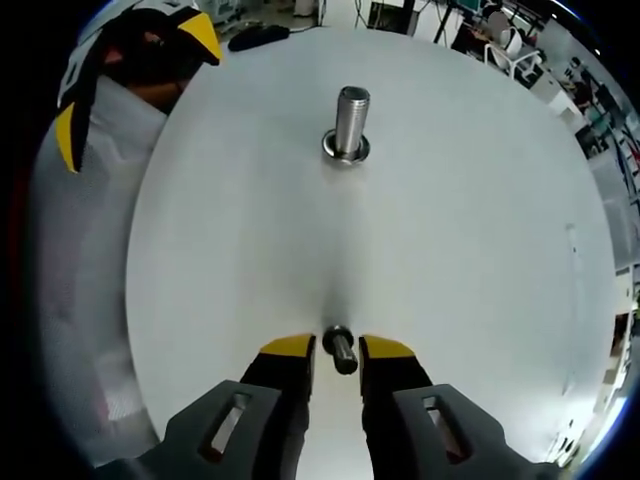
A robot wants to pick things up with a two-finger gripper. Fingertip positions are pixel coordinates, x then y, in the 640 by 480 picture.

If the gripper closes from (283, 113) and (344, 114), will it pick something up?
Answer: No

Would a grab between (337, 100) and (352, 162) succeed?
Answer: Yes

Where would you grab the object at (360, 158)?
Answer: [[316, 123], [381, 130]]

